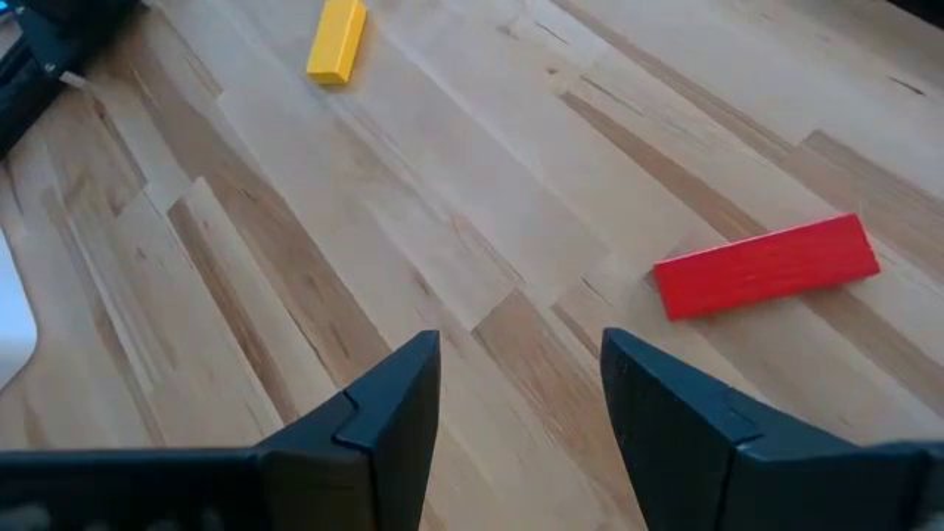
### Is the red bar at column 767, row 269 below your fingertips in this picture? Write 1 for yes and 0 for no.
0

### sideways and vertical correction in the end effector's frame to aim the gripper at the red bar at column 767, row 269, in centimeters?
right 12.3 cm, down 2.3 cm

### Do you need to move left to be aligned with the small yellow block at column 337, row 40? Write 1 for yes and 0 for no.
1

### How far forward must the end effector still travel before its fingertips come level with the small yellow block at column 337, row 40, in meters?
0.279 m

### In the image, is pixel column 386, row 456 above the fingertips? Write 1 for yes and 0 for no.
0

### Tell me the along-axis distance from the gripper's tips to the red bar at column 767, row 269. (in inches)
4.4 in

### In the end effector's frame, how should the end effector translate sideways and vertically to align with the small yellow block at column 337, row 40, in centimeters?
left 11.4 cm, up 8.8 cm

